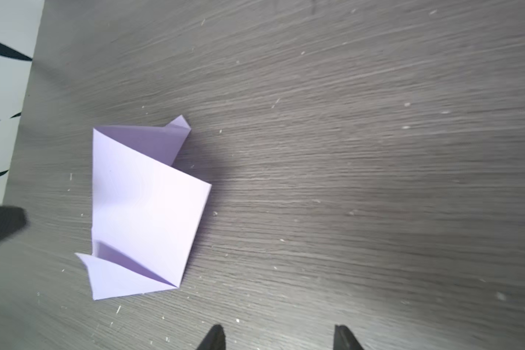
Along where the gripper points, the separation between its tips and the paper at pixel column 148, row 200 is 11.6 centimetres.
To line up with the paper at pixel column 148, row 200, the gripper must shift left.
